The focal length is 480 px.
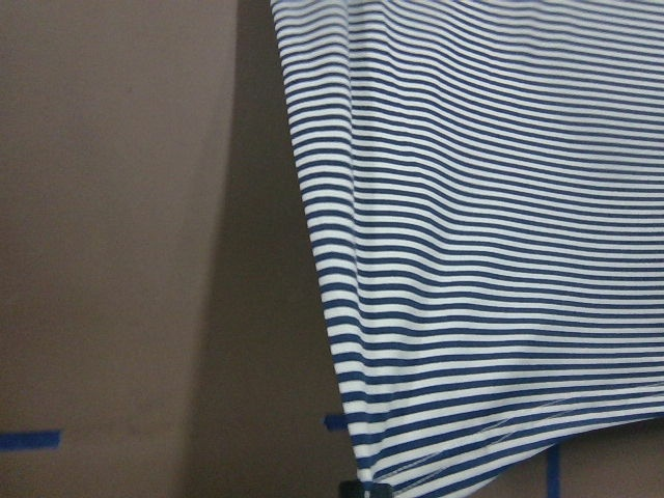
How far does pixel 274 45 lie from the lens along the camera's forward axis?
0.269 m

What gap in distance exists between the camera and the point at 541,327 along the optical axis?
0.855 feet

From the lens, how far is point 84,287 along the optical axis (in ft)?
0.793

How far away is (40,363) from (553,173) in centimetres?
30.6

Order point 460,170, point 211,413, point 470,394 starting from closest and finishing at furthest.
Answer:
point 470,394, point 211,413, point 460,170

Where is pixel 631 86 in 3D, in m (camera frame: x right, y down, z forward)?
(0.203, -0.112, 0.327)

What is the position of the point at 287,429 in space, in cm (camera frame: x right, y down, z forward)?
(-2.3, 9.3, 25.3)

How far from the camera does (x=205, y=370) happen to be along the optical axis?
248 millimetres

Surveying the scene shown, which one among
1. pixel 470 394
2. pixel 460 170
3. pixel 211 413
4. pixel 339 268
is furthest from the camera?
pixel 460 170

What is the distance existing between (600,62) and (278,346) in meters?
0.286

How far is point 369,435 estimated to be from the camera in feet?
0.577

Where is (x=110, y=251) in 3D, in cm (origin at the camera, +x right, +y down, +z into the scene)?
(-11.4, 0.0, 24.7)

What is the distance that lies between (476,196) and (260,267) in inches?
5.14

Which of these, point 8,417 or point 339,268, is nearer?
point 339,268

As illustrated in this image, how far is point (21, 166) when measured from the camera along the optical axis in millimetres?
241

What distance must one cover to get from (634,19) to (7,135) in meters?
0.398

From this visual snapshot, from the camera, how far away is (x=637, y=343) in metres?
0.271

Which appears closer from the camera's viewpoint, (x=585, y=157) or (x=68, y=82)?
(x=68, y=82)

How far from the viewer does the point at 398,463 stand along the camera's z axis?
7.37 inches

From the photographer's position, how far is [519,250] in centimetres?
27.6

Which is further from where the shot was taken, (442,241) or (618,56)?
(618,56)

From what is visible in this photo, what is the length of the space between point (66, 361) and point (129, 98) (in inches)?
5.43

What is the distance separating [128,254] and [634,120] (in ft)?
1.077
